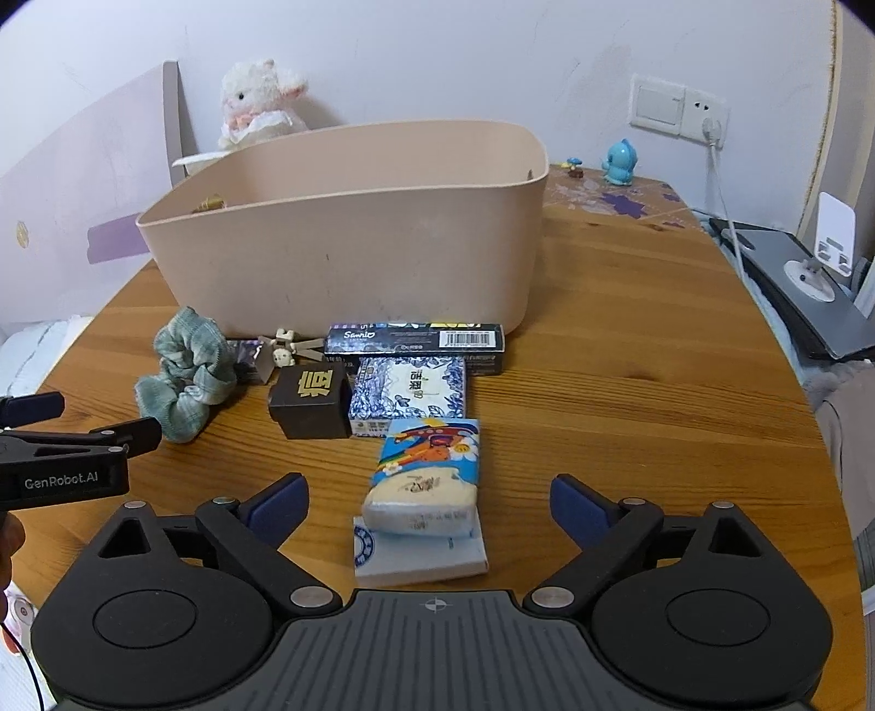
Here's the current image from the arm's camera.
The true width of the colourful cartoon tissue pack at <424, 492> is 4.6 centimeters.
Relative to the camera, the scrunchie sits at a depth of 23.6 centimeters.
